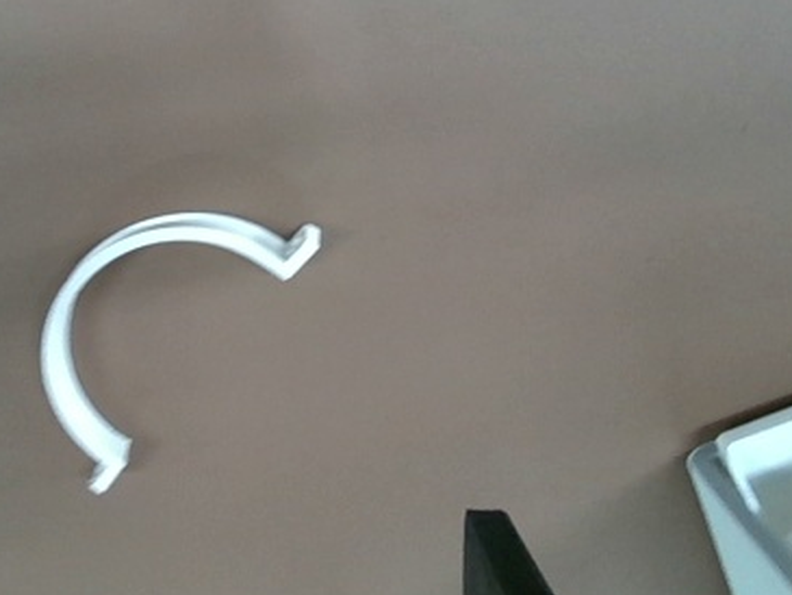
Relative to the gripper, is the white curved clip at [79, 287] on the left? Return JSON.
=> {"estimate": true}
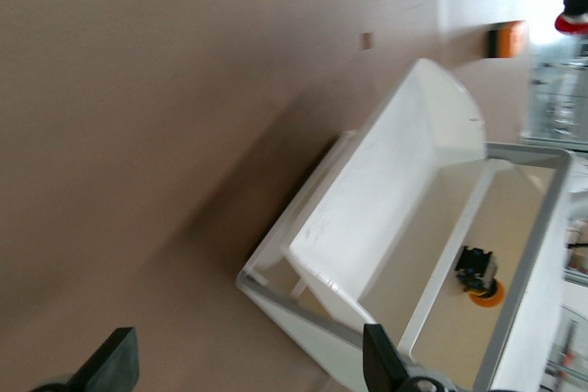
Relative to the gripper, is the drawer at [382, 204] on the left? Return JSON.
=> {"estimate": false}
